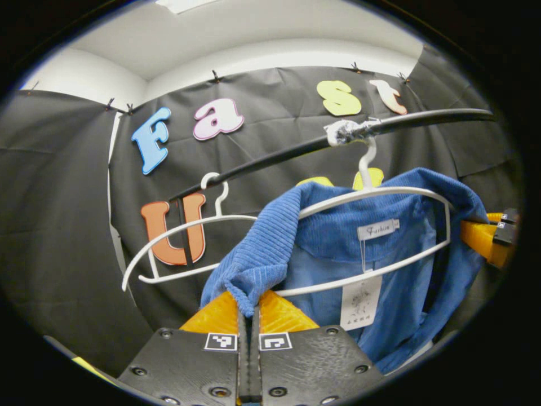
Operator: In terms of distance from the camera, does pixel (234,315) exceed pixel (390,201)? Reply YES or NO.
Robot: NO
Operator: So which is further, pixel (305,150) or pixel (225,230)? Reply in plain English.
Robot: Farther: pixel (225,230)
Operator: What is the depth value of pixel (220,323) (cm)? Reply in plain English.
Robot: The camera is 7.6 cm from pixel (220,323).
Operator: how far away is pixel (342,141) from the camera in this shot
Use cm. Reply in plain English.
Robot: The depth is 16.4 cm.
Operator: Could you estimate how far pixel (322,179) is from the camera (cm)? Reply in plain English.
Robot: Maybe 55.3 cm.
